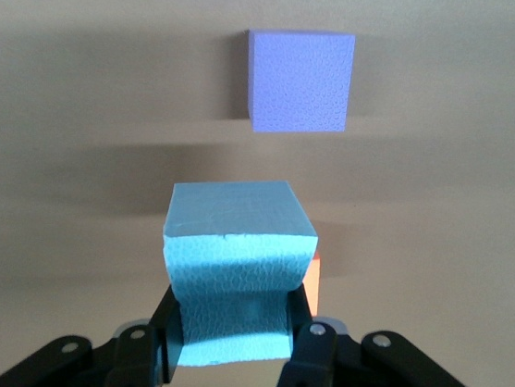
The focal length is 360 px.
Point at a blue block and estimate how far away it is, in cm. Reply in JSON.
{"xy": [240, 240], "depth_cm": 13.2}
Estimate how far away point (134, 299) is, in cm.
35.3
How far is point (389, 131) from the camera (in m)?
0.299
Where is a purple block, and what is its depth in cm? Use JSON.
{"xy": [300, 71], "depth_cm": 21.3}
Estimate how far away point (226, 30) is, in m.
0.256
